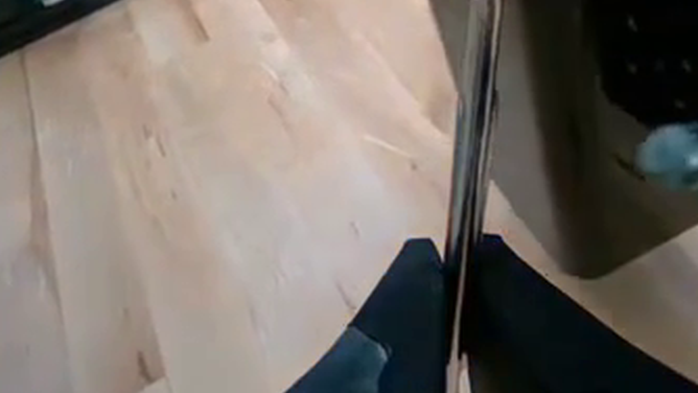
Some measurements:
Q1. What is the true 3D distance from pixel (536, 32) to pixel (249, 270) (centimetres)?
A1. 22.9 centimeters

Q2. Which is closer to the camera if you compare pixel (536, 32) and pixel (191, 270)?
A2. Pixel (536, 32)

Q3. Estimate depth: pixel (170, 293). (Unit: centimetres)
A3. 34.8 centimeters

Q4. Please compute the straight-line distance between pixel (260, 178) and pixel (170, 293). (Unit: centimetres)
A4. 7.7 centimeters

